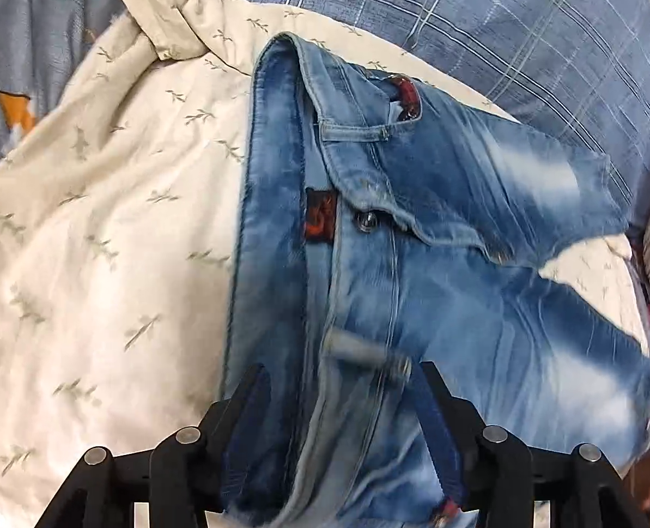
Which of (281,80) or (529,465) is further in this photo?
(281,80)

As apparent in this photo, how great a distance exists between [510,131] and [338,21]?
260 millimetres

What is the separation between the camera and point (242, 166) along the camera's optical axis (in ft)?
0.694

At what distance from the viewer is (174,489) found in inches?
2.12

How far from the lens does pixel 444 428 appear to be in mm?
78

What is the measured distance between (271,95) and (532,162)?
0.362 m

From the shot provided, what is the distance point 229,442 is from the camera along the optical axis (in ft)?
0.238

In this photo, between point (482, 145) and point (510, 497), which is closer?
point (510, 497)

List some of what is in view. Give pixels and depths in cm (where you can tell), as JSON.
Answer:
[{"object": "blue plaid pillow", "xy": [472, 9], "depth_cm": 27.5}, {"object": "cream leaf-print sheet", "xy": [79, 250]}]

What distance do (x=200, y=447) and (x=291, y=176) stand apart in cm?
18.5

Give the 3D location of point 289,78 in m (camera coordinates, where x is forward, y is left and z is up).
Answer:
(0.253, 0.031, 0.157)

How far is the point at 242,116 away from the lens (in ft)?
0.744

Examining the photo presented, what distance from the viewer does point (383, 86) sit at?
300mm

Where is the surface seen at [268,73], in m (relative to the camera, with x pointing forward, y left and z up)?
(0.245, 0.047, 0.157)

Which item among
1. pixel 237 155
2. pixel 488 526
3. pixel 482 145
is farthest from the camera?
pixel 482 145

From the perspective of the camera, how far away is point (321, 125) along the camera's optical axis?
0.241 metres

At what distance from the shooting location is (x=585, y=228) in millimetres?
459

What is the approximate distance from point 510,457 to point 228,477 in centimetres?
6.6
